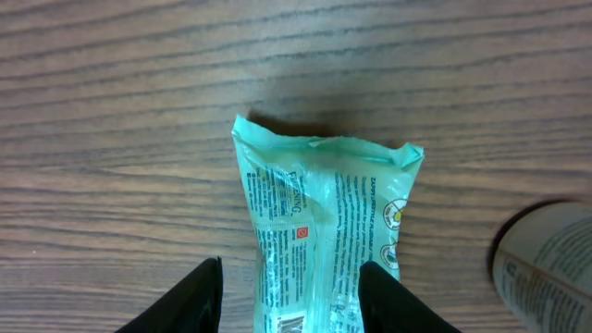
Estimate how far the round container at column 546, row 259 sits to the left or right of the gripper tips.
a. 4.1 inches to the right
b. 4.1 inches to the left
a
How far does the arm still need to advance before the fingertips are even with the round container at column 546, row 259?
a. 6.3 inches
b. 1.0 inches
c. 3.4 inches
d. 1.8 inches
b
